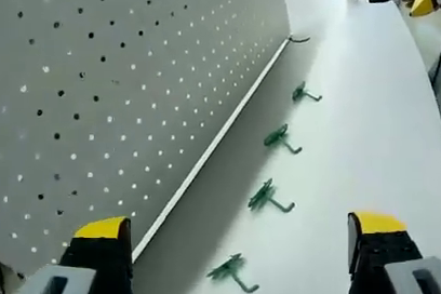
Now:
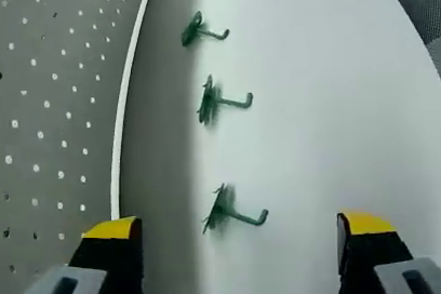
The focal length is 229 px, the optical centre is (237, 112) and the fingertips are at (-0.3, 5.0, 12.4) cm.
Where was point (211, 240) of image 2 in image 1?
[209, 284]
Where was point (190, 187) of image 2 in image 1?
[216, 246]
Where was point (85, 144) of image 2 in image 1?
[148, 192]
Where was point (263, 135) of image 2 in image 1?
[287, 237]
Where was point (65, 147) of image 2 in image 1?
[133, 188]
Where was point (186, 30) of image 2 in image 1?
[270, 135]
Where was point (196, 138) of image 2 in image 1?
[238, 218]
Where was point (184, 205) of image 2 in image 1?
[202, 259]
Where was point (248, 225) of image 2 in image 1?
[240, 288]
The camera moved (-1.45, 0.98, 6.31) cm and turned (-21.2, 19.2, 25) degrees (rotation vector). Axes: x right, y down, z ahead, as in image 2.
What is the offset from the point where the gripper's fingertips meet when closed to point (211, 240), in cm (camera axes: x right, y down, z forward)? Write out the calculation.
Same point in image 1: (209, 284)
Lens distortion: too large to triangulate
Depth ≈ 17.2 cm
Right of the camera ≈ -2.2 cm
Down from the camera ≈ 10.9 cm
From the fingertips = (right, down, depth) - fingertips = (-2.2, 10.9, 17.2) - (-0.3, 5.0, 12.4) = (-1.9, 5.9, 4.8) cm
Between the fingers? no
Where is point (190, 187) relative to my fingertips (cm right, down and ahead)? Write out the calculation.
Same point in image 1: (216, 246)
Lens distortion: too large to triangulate
Depth ≈ 19.3 cm
Right of the camera ≈ -4.2 cm
Down from the camera ≈ 6.7 cm
From the fingertips = (right, down, depth) - fingertips = (-4.2, 6.7, 19.3) - (-0.3, 5.0, 12.4) = (-3.9, 1.7, 6.9) cm
Between the fingers? no
